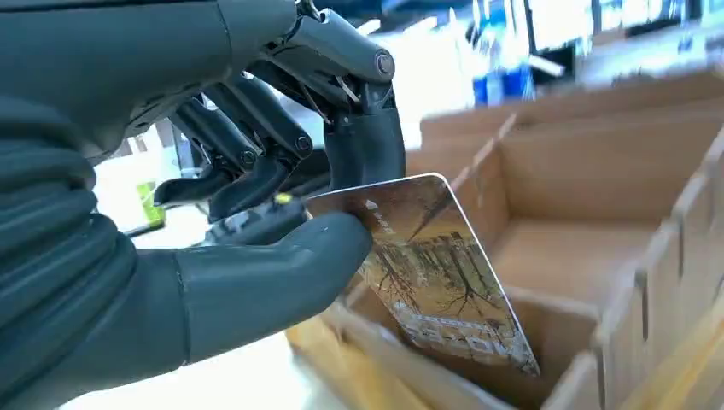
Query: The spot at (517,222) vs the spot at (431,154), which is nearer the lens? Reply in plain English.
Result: That's the spot at (517,222).
